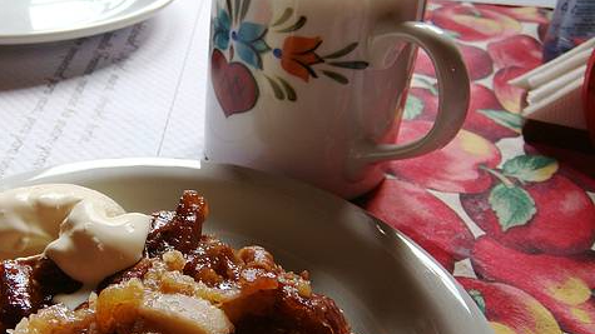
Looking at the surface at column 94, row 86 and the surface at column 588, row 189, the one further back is the surface at column 94, row 86.
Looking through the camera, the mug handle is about 0.315 meters away.
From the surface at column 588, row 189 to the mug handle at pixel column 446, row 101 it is 0.088 meters.
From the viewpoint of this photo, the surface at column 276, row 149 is 0.336 meters away.
